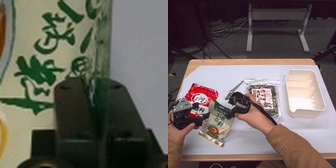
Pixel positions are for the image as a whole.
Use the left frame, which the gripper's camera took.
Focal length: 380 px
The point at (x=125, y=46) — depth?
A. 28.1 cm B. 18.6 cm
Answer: B
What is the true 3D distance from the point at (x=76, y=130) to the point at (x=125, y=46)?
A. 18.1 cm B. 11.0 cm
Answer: B
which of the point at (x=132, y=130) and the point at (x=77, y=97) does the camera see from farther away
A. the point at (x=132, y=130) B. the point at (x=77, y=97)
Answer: B
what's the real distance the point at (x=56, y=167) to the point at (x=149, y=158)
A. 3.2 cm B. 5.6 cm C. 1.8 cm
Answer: C
